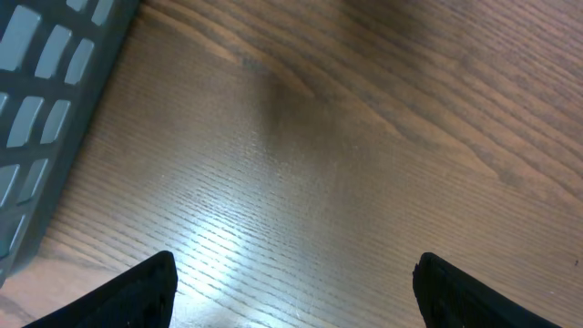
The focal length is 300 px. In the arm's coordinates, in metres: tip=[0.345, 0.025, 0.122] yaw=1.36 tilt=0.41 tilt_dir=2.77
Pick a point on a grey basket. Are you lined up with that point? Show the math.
Grey basket: at (61, 35)
Where the gripper would land: (280, 198)
Error right in the picture ≈ -0.107 m
Error up in the picture ≈ 0.091 m
Picture right, in the arm's axes = (cos(yaw), sin(yaw)) = (cos(1.36), sin(1.36)) = (0.209, 0.978)
Picture up, in the arm's axes = (-sin(yaw), cos(yaw)) = (-0.978, 0.209)
Move = error right × picture right + error up × picture up = -0.107 × (0.209, 0.978) + 0.091 × (-0.978, 0.209) = (-0.111, -0.086) m
Target = tip + move = (0.345, 0.025) + (-0.111, -0.086) = (0.234, -0.061) m
Length of the move = √((-0.111)² + (-0.086)²) = 0.140 m
Lined up (within 0.02 m)? 0.140 ≥ 0.02, so no
